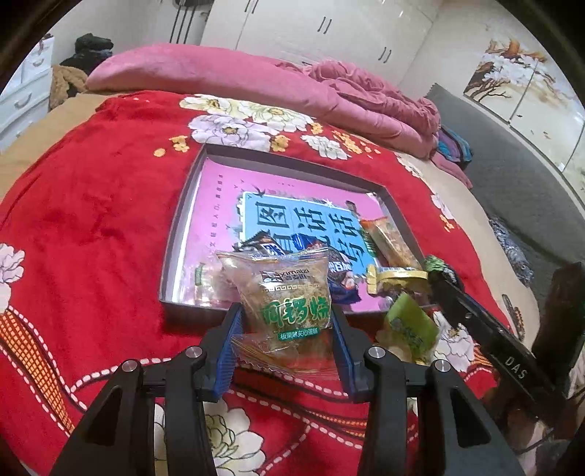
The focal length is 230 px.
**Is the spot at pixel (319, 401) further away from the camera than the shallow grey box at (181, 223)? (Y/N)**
N

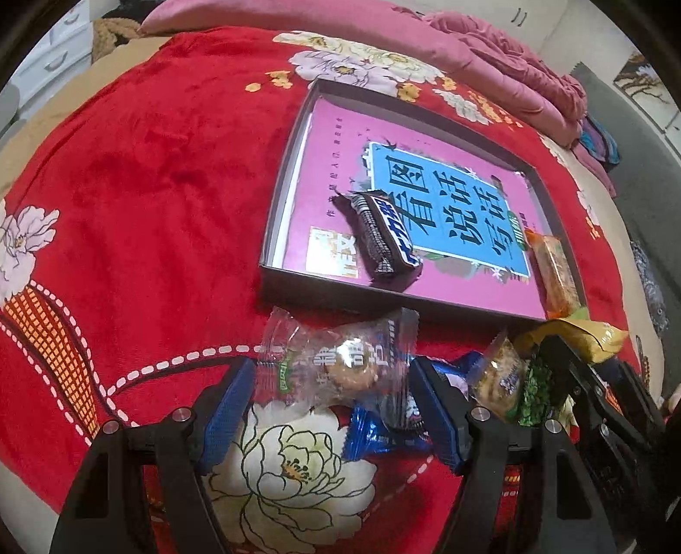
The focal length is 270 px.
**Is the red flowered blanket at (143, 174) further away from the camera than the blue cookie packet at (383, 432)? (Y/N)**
Y

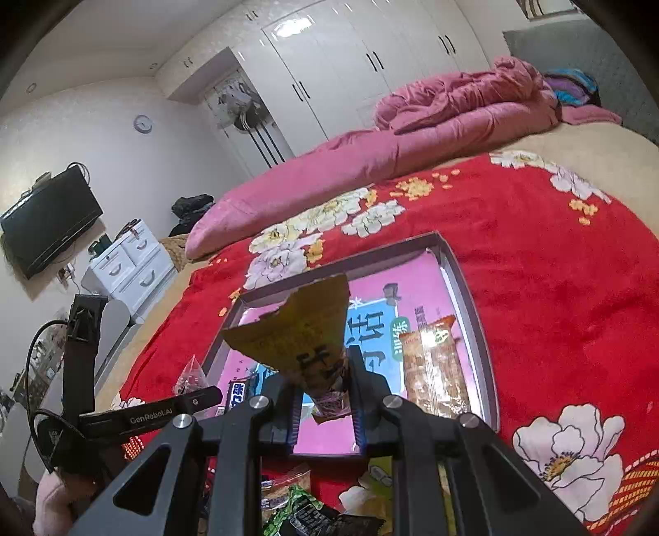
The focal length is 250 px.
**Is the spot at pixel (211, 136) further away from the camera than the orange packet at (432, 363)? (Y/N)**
Y

